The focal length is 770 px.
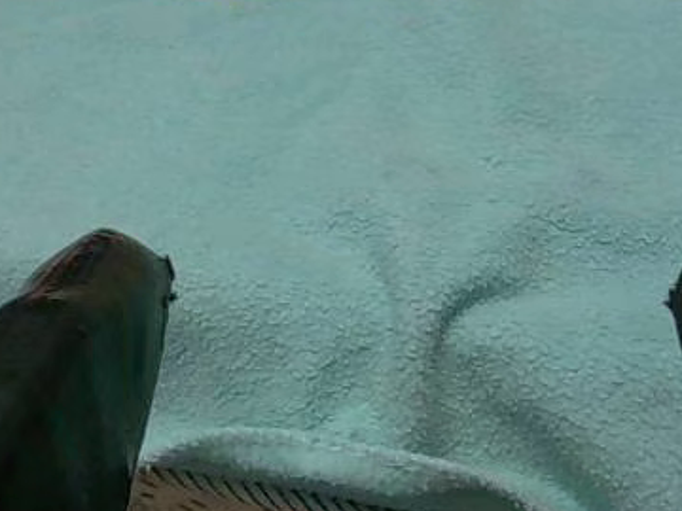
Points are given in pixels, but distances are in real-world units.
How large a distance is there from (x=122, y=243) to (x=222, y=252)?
0.426ft

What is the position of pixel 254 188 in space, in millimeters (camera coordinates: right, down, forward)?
(-26, -21, 237)

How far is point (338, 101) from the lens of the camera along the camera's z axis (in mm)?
255

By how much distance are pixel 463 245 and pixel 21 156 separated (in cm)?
16.0

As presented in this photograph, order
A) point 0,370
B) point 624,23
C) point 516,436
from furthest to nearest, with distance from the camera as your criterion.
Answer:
point 624,23, point 516,436, point 0,370

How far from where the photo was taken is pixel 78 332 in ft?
0.23

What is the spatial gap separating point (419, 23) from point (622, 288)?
0.14 m

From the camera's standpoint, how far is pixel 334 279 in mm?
210

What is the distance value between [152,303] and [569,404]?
4.55 inches

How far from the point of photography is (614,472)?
0.557ft

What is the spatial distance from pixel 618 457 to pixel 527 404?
0.02m

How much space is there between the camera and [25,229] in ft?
0.81

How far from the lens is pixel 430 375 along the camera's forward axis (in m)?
0.19

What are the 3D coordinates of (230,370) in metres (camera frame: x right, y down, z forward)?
(-0.031, 0.032, 0.215)

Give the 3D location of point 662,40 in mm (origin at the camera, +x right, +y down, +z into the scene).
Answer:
(112, -75, 259)

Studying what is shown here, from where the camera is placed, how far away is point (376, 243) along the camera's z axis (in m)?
0.21

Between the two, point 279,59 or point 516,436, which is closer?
point 516,436

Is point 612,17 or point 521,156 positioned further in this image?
point 612,17

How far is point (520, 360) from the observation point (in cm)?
18.2

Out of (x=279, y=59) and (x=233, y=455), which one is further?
(x=279, y=59)

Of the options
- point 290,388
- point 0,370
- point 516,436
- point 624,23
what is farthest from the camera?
point 624,23

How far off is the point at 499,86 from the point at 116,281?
0.19 metres

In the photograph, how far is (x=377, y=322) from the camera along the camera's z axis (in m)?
0.20
